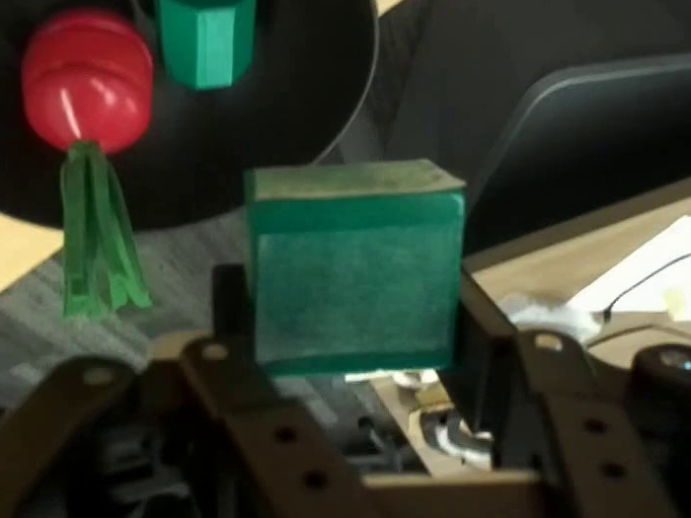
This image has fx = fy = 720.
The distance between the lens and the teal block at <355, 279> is 15 cm.
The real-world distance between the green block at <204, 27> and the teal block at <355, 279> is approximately 16 cm.
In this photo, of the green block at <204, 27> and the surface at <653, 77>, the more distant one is the surface at <653, 77>.
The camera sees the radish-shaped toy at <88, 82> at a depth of 26 cm.
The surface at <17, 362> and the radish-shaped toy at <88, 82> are 192 cm apart.
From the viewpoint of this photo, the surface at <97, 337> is 195 cm away.
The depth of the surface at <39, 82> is 26 cm.
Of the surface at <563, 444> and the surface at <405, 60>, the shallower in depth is the surface at <563, 444>.
